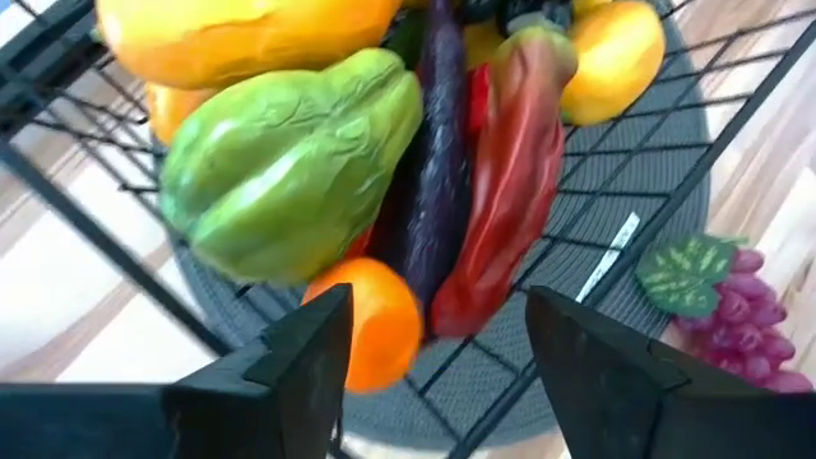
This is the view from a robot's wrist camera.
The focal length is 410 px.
Which side of the red pepper near x=502, y=179, left or right from the camera's view, is nearer to the orange fruit near x=374, y=318 for a hand to reach in? Answer: left
If objects are stored in an array ordered by image column, with index 0 at the left, which gets the last index: the orange fruit near x=374, y=318 or the red pepper near x=502, y=179? Answer: the red pepper
Trimming a strip off just one side edge, which side, left or right, would you crop to cut out the dark eggplant but keep the green pepper near x=287, y=166? Answer: right
In image pixels, stepping by dx = x of the dark eggplant minus x of the green pepper near x=287, y=166 moves you which way, left or right? Answer: right
